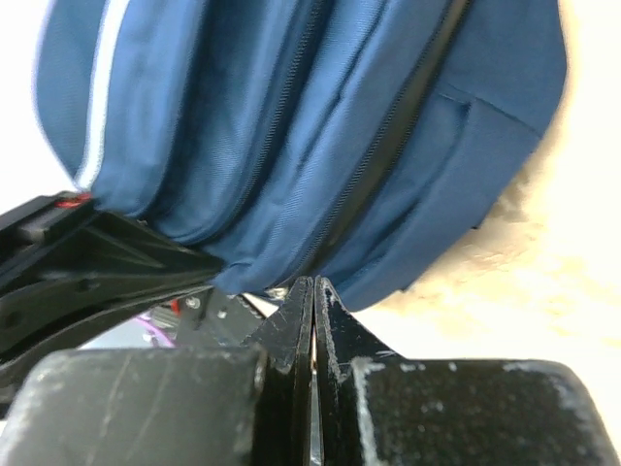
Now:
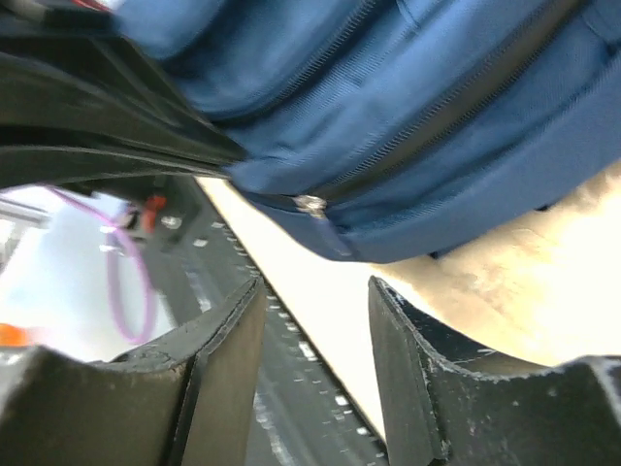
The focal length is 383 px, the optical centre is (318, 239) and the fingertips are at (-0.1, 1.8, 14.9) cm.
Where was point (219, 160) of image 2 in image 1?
[202, 278]
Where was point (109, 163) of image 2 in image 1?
[123, 313]
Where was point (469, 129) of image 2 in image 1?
[375, 206]
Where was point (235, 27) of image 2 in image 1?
[183, 176]
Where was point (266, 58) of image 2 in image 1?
[211, 194]
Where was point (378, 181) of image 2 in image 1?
[322, 264]
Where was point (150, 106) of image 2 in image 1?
[139, 258]
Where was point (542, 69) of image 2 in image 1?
[418, 140]
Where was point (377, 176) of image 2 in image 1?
[319, 261]
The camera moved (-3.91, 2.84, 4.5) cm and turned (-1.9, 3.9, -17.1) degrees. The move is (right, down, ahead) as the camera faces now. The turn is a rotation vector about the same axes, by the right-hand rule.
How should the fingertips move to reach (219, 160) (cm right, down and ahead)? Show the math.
In image 1: (202, 278)
Lens distortion: small
Corrected for the turn = (202, 278) rotated by (1.9, -3.9, 17.1) degrees = (169, 226)
Parallax in y = 226 − 160 = 66 px
Pixels from centre = 226 − 239 = -13 px
Depth = (focal length × move down − pixels from centre × move ahead) ÷ parallax = (383 × 2.84 − (-13) × 4.5) ÷ 66 = (1087.72 − (-58.5)) ÷ 66 = 1146.22 ÷ 66 = 17.4 cm
Right of the camera = (x − centre x) × depth ÷ focal length = (219 − 318) × 17.4 ÷ 383 = -4.5 cm
Down from the camera = (y − centre y) × depth ÷ focal length = (160 − 239) × 17.4 ÷ 383 = -3.6 cm
Offset = (right, down, depth) − fingertips = (-4.5, -3.6, 17.4) − (-0.1, 1.8, 14.9) = (-4.4, -5.4, 2.5) cm
Between the fingers? no
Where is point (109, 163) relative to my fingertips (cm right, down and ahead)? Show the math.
In image 1: (123, 313)
Lens distortion: small
Corrected for the turn = (123, 313) rotated by (1.9, -3.9, 17.1) degrees = (78, 236)
Parallax in y = 236 − 163 = 73 px
Pixels from centre = 236 − 239 = -3 px
Depth = (focal length × move down − pixels from centre × move ahead) ÷ parallax = (383 × 2.84 − (-3) × 4.5) ÷ 73 = (1087.72 − (-13.5)) ÷ 73 = 1101.22 ÷ 73 = 15.1 cm
Right of the camera = (x − centre x) × depth ÷ focal length = (109 − 318) × 15.1 ÷ 383 = -8.2 cm
Down from the camera = (y − centre y) × depth ÷ focal length = (163 − 239) × 15.1 ÷ 383 = -3.0 cm
Offset = (right, down, depth) − fingertips = (-8.2, -3.0, 15.1) − (-0.1, 1.8, 14.9) = (-8.1, -4.8, 0.2) cm
Between the fingers? no
